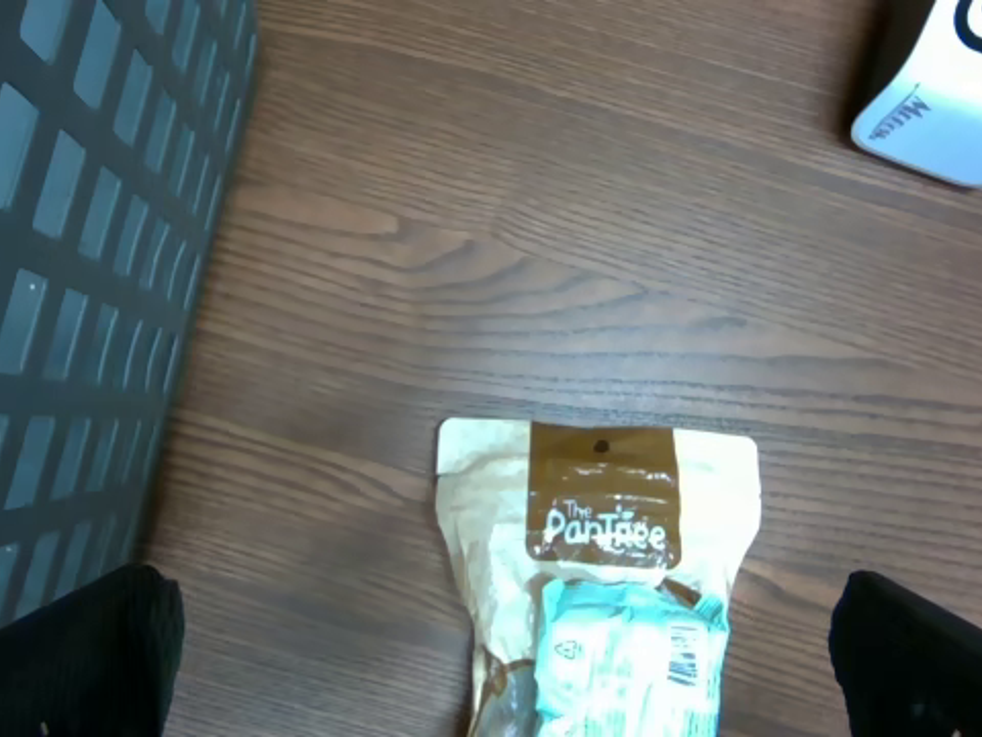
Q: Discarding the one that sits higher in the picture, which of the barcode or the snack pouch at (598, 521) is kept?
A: the barcode
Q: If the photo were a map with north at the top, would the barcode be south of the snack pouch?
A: yes
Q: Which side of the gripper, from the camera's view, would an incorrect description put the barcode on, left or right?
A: left
